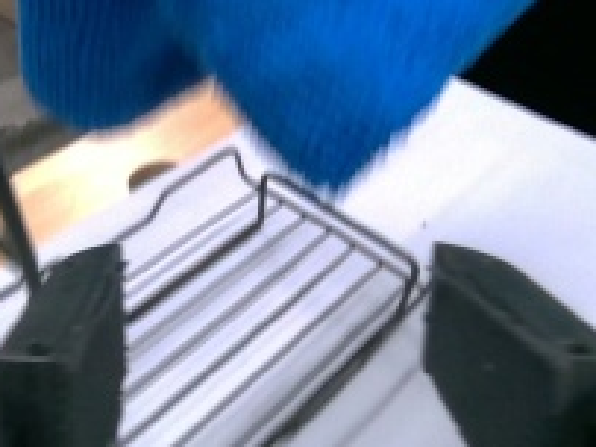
Prompt: Depth to the point at (424,404), please. A rough figure will do. Don't use digits.
Response: thirty-three centimetres

Prompt: Of the point at (206,413) and the point at (295,233), which lies nearer to the camera?
Response: the point at (206,413)

Prompt: Out of the point at (10,439) and the point at (98,236), which is closer in?
Response: the point at (10,439)

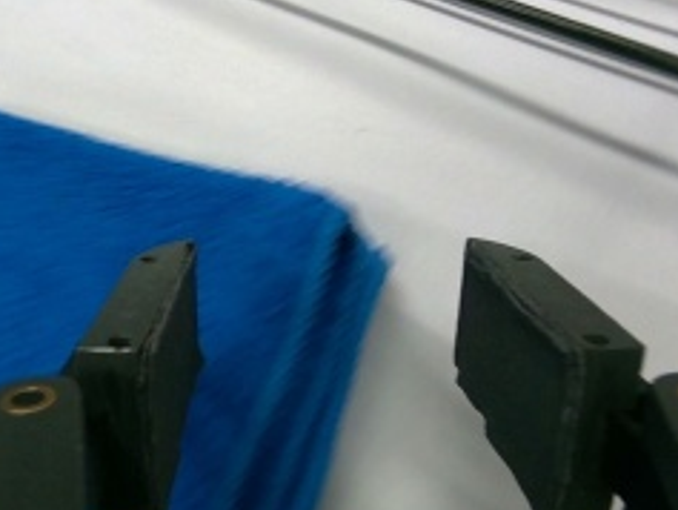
Prompt: Depth to the point at (327,107), please. A rough figure will do. Don't use digits.
Response: seventeen centimetres

Prompt: Of the point at (513,15) and the point at (158,416), which lies nearer to the camera?
Response: the point at (158,416)

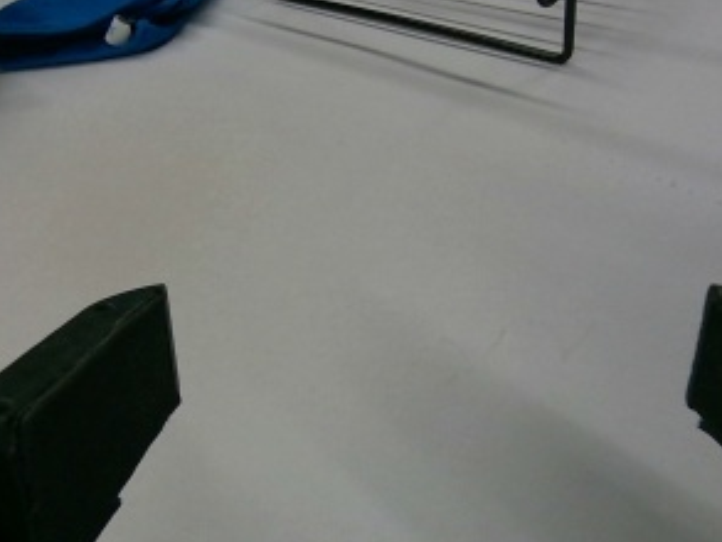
Prompt: Depth to the cloth seen at (82,18), please. A rough figure will do. Don't use digits.
Response: thirty-four centimetres

Prompt: Of the point at (257,1) and the point at (227,321), which lies nearer to the camera?
Response: the point at (227,321)

